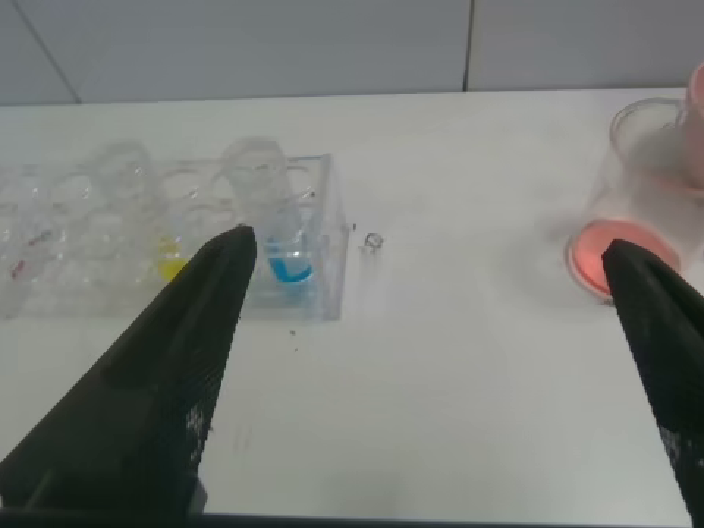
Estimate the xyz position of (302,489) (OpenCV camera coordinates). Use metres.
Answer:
(-0.026, 0.122, 0.259)

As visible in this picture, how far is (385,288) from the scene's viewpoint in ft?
1.089

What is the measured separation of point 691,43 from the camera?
0.401 m

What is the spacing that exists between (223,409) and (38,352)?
0.469ft

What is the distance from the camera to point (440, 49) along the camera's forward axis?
43.2 centimetres

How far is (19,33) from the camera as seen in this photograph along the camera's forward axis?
0.465m

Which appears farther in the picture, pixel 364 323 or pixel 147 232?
pixel 364 323

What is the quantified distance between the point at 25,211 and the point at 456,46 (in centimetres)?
37.7

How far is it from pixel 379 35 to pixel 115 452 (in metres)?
0.432

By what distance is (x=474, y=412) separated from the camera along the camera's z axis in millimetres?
272

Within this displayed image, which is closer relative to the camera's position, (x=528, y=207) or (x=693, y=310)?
(x=693, y=310)

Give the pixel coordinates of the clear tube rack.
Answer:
(12, 251)

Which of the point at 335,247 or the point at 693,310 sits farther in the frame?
the point at 335,247

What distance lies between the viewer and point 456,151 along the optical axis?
41.0cm

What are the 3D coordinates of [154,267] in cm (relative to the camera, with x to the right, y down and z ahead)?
(-12.4, 0.2, 31.3)

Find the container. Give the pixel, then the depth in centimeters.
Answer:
[653,198], 24.3 centimeters

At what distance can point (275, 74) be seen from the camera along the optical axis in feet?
1.539

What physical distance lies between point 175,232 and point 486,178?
24.1cm

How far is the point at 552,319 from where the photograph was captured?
0.302 metres
